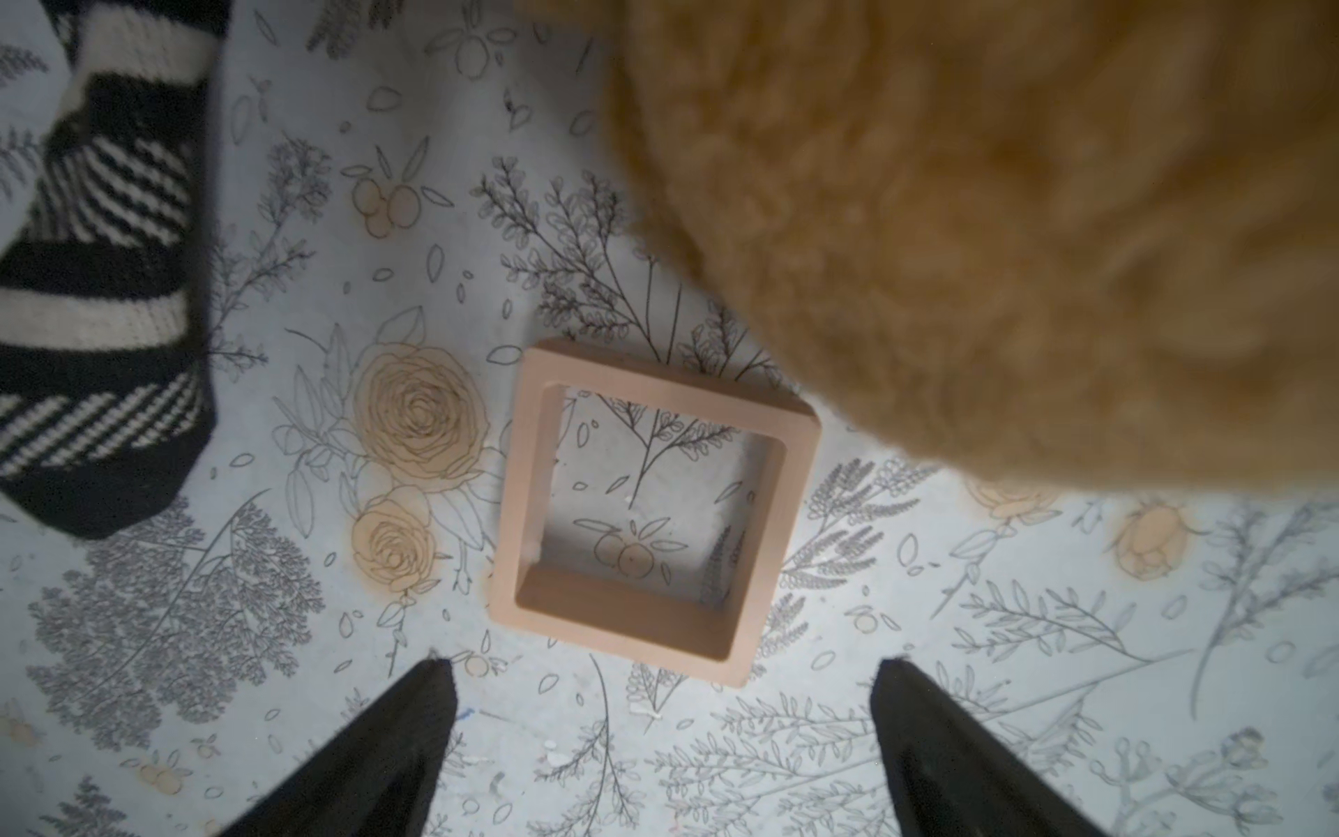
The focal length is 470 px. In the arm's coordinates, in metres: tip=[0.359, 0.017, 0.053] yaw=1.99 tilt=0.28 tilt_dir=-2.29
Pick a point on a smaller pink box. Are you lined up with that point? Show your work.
Smaller pink box: pixel (623, 623)
Where the gripper would land: (682, 573)
Offset right in the image: about -0.014 m
Offset up in the image: about -0.007 m
Image right, in the arm's axes = (cos(yaw), sin(yaw)) = (cos(1.99), sin(1.99)) = (-0.407, 0.913)
Image up, in the arm's axes = (-sin(yaw), cos(yaw)) = (-0.913, -0.407)
Move = offset right * image right + offset up * image up = -0.014 * (-0.407, 0.913) + (-0.007) * (-0.913, -0.407) = (0.012, -0.010) m
Goal = tip + move = (0.359, 0.017) + (0.012, -0.010) = (0.371, 0.007) m
Length of the move = sqrt(0.012^2 + (-0.010)^2) = 0.016 m
Lined up (within 0.02 m)? 0.016 < 0.02, so yes
